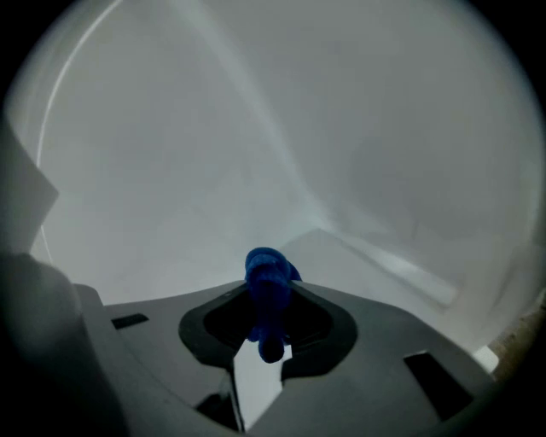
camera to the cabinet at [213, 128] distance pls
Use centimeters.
The depth of the cabinet at [213, 128] is 13.7 cm.
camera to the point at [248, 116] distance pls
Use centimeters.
The depth of the point at [248, 116] is 13.7 cm.
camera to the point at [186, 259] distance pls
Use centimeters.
The depth of the point at [186, 259] is 16.5 cm.
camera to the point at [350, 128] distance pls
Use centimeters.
The depth of the point at [350, 128] is 12.3 cm.
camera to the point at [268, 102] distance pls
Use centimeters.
The depth of the point at [268, 102] is 13.2 cm.
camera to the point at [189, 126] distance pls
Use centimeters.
The depth of the point at [189, 126] is 13.3 cm.
